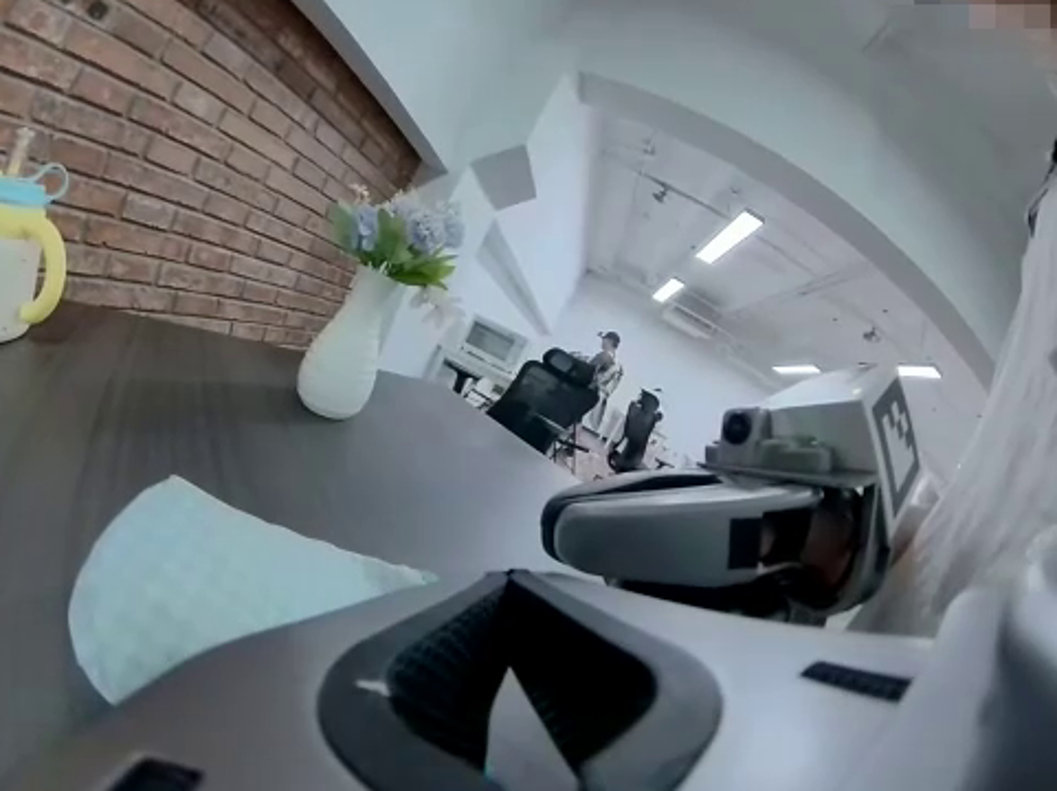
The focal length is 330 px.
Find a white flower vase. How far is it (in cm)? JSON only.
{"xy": [337, 374], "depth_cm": 40.4}
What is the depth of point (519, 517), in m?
0.429
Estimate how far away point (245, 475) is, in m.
0.244
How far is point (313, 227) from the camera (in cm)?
83.6
